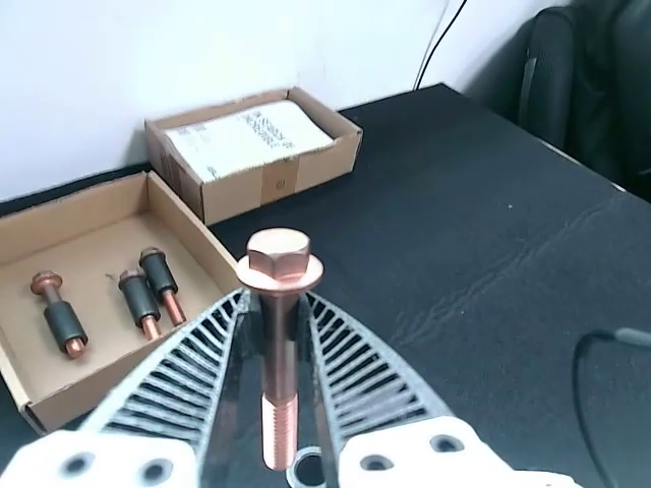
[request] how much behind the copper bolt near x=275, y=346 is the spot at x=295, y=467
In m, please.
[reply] 0.154
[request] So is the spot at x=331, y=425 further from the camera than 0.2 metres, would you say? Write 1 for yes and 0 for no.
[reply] 0
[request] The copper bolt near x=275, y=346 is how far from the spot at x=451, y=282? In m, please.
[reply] 0.334
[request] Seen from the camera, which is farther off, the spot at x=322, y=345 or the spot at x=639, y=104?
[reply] spot at x=639, y=104
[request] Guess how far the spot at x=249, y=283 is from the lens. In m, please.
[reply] 0.120
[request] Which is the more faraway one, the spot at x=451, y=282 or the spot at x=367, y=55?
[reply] spot at x=367, y=55
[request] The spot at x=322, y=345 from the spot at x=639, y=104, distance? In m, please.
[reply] 0.854
